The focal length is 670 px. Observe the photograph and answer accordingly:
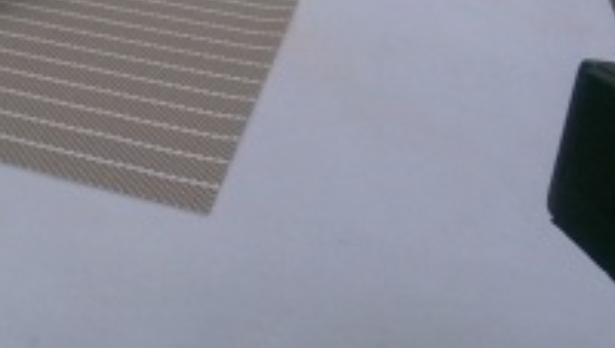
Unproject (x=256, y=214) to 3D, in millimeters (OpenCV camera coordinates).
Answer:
(-17, 13, 217)

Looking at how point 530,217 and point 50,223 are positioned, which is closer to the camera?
point 50,223

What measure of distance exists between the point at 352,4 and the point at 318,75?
68 millimetres

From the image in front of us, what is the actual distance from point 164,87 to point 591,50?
0.191 meters

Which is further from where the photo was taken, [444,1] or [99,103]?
[444,1]

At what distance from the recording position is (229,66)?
0.277 metres

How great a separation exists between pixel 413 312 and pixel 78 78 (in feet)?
0.505

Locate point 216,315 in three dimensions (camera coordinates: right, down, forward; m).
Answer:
(-0.025, 0.039, 0.187)

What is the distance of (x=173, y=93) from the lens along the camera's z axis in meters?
0.259

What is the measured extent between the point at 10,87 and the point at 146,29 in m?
0.070

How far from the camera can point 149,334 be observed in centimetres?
18.0

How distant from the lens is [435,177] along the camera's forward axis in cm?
24.2

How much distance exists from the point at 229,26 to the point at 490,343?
0.175 metres

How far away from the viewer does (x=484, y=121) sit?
0.270m

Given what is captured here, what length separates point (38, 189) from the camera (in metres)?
0.212

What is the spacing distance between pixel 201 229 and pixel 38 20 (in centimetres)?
14.7

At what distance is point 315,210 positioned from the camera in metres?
0.223

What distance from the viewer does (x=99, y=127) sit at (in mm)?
238

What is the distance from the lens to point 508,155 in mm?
256

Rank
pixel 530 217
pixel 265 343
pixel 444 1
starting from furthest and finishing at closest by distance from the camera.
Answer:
pixel 444 1 → pixel 530 217 → pixel 265 343

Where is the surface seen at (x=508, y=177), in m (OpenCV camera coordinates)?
(0.067, 0.000, 0.247)

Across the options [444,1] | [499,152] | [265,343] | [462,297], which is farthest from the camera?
[444,1]

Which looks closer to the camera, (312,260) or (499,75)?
(312,260)
